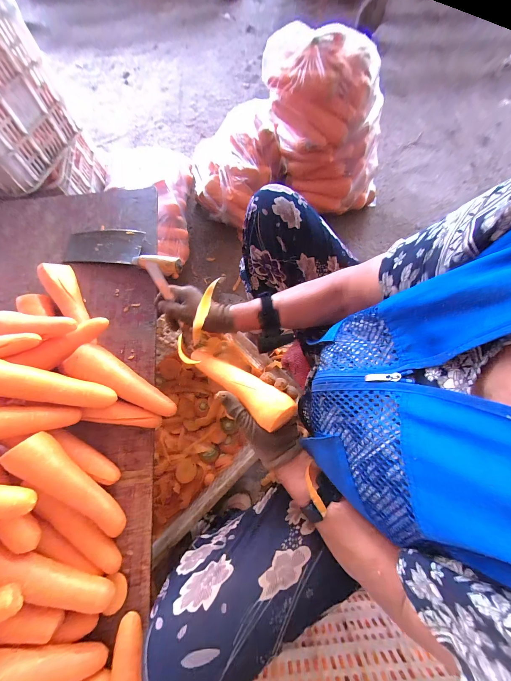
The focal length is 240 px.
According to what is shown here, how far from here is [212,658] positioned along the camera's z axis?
0.805 ft

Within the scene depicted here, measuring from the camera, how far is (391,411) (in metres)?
0.246

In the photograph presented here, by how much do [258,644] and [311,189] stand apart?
102.2 cm

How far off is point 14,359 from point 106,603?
371 millimetres

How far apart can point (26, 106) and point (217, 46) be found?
3.414 ft

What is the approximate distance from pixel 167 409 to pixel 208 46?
1698mm

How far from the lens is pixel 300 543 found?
31.2 cm

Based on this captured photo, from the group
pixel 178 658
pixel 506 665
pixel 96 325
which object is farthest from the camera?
pixel 96 325

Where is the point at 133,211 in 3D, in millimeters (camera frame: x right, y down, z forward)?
(-276, -291, 540)

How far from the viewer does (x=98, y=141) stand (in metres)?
1.043

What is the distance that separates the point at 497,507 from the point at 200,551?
35.2 centimetres

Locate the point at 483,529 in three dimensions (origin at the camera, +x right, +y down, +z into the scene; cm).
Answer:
(15.8, 13.2, 16.6)

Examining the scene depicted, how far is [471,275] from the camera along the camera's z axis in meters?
0.196

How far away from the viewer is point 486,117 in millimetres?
1002

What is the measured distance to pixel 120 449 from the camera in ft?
1.340

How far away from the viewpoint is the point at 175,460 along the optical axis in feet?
1.929

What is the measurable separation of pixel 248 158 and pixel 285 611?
1036 millimetres

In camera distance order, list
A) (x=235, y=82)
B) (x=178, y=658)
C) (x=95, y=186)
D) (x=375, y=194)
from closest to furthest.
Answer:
1. (x=178, y=658)
2. (x=95, y=186)
3. (x=375, y=194)
4. (x=235, y=82)

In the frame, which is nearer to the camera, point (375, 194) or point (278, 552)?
point (278, 552)

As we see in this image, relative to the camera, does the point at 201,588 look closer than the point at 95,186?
Yes

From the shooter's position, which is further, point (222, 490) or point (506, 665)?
point (222, 490)

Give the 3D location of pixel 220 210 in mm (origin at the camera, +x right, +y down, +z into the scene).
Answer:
(-121, -446, 820)

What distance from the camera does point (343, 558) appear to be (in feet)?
0.956
